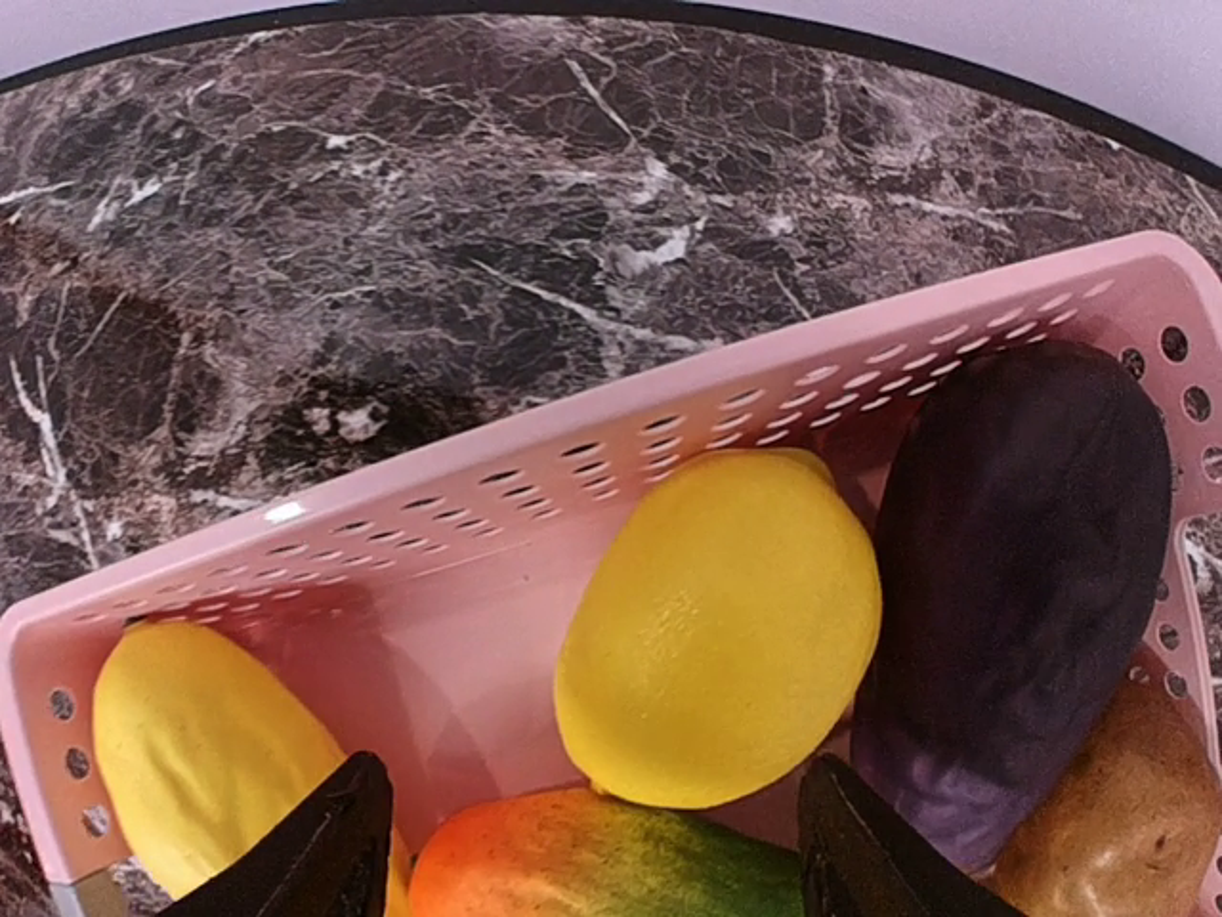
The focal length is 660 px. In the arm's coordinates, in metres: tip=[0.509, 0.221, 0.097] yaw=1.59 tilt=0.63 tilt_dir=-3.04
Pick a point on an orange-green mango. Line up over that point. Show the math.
Orange-green mango: at (611, 870)
Going straight down, the gripper lands at: (604, 750)
Offset right in the image ≈ 0.001 m
Offset up in the image ≈ -0.030 m
Image right, in the arm's axes = (cos(yaw), sin(yaw)) = (cos(1.59), sin(1.59)) = (-0.019, 1.000)
Image up, in the arm's axes = (-sin(yaw), cos(yaw)) = (-1.000, -0.019)
Move = offset right × image right + offset up × image up = 0.001 × (-0.019, 1.000) + (-0.030) × (-1.000, -0.019) = (0.030, 0.002) m
New position = tip + move = (0.509, 0.221) + (0.030, 0.002) = (0.539, 0.223) m
Distance to move = √(0.030² + 0.002²) = 0.030 m
Lined up before the move (within 0.02 m)? 0.030 ≥ 0.02, so no
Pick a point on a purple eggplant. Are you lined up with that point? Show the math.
Purple eggplant: at (1022, 574)
Going straight down, the gripper lands at: (604, 750)
Offset right in the image ≈ 0.083 m
Offset up in the image ≈ 0.031 m
Image right, in the arm's axes = (cos(yaw), sin(yaw)) = (cos(1.59), sin(1.59)) = (-0.019, 1.000)
Image up, in the arm's axes = (-sin(yaw), cos(yaw)) = (-1.000, -0.019)
Move = offset right × image right + offset up × image up = 0.083 × (-0.019, 1.000) + 0.031 × (-1.000, -0.019) = (-0.033, 0.082) m
New position = tip + move = (0.509, 0.221) + (-0.033, 0.082) = (0.476, 0.303) m
Distance to move = √((-0.033)² + 0.082²) = 0.088 m
Lined up (within 0.02 m)? 0.088 ≥ 0.02, so no
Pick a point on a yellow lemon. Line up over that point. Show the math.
Yellow lemon: at (718, 640)
Going straight down, the gripper lands at: (604, 750)
Offset right in the image ≈ 0.021 m
Offset up in the image ≈ 0.023 m
Image right, in the arm's axes = (cos(yaw), sin(yaw)) = (cos(1.59), sin(1.59)) = (-0.019, 1.000)
Image up, in the arm's axes = (-sin(yaw), cos(yaw)) = (-1.000, -0.019)
Move = offset right × image right + offset up × image up = 0.021 × (-0.019, 1.000) + 0.023 × (-1.000, -0.019) = (-0.023, 0.021) m
New position = tip + move = (0.509, 0.221) + (-0.023, 0.021) = (0.486, 0.242) m
Distance to move = √((-0.023)² + 0.021²) = 0.031 m
Lined up before the move (within 0.02 m)? 0.031 ≥ 0.02, so no
